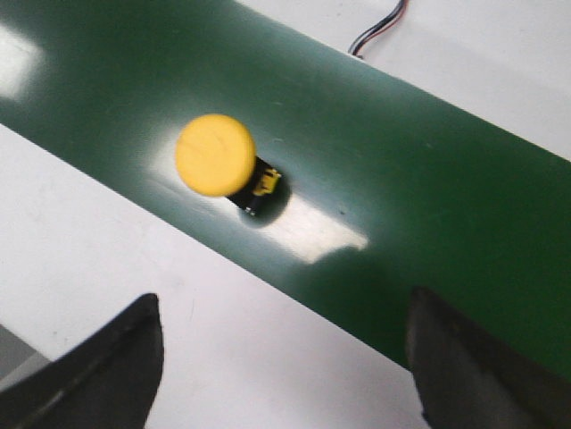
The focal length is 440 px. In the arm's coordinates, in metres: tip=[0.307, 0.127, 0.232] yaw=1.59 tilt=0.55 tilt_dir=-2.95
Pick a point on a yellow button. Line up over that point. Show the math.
Yellow button: at (215, 156)
Where the gripper would land: (319, 302)
Offset right in the picture ≈ -0.035 m
Offset up in the picture ≈ 0.063 m
Picture right, in the arm's axes = (cos(yaw), sin(yaw)) = (cos(1.59), sin(1.59)) = (-0.019, 1.000)
Picture up, in the arm's axes = (-sin(yaw), cos(yaw)) = (-1.000, -0.019)
Move = offset right · picture right + offset up · picture up = -0.035 · (-0.019, 1.000) + 0.063 · (-1.000, -0.019) = (-0.062, -0.036) m
Goal = tip + move = (0.307, 0.127) + (-0.062, -0.036) = (0.245, 0.091) m
Length of the move = √((-0.062)² + (-0.036)²) = 0.072 m
Lined up before moving (within 0.02 m)? 0.072 ≥ 0.02, so no
